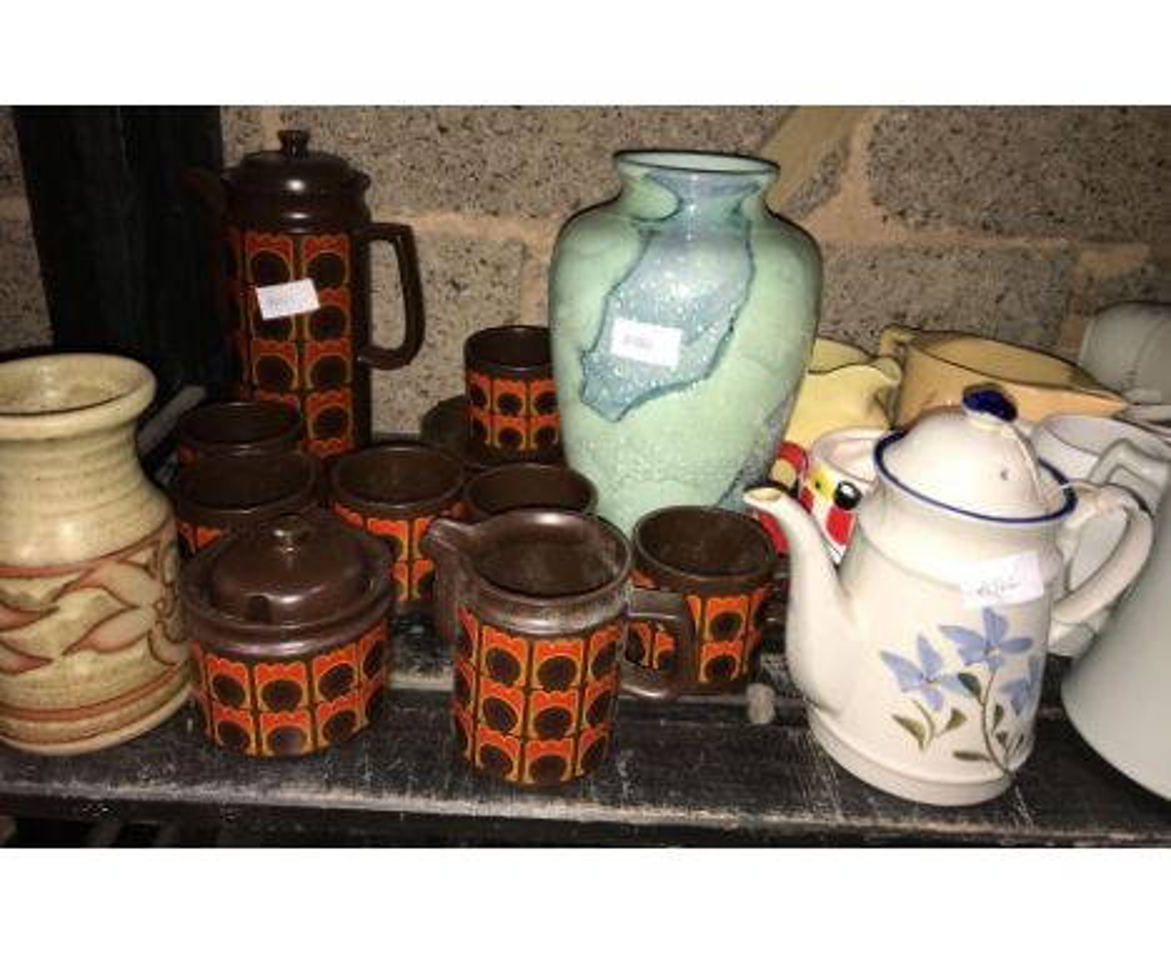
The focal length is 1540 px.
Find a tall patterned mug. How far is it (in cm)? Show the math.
Location: (546, 639)
Edges: (526, 511), (564, 782)
Span in the image = √((564 − 526)² + (782 − 511)²) = 274 px
Physical span ≈ 14.8 cm
Depth = focal length × physical span ÷ span in the image = 1540 × 14.8 ÷ 274 = 83.2 cm
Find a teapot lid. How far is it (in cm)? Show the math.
Location: (974, 461)
Edges: (884, 439), (1072, 494)
Span in the image = √((1072 − 884)² + (494 − 439)²) = 196 px
Physical span ≈ 10.1 cm
Depth = focal length × physical span ÷ span in the image = 1540 × 10.1 ÷ 196 = 79.4 cm
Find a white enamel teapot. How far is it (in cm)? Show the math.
Location: (947, 604)
Edges: (871, 779), (1012, 409)
Span in the image = √((1012 − 871)² + (779 − 409)²) = 396 px
Physical span ≈ 21.0 cm
Depth = focal length × physical span ÷ span in the image = 1540 × 21.0 ÷ 396 = 81.7 cm
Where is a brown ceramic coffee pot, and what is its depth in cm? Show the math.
Location: (329, 269)
Edges: (278, 133), (346, 449)
Span in the image = √((346 − 278)² + (449 − 133)²) = 323 px
Physical span ≈ 21.3 cm
Depth = focal length × physical span ÷ span in the image = 1540 × 21.3 ÷ 323 = 101.6 cm
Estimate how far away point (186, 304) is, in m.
1.165
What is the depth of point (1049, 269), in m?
1.170
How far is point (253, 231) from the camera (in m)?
0.991
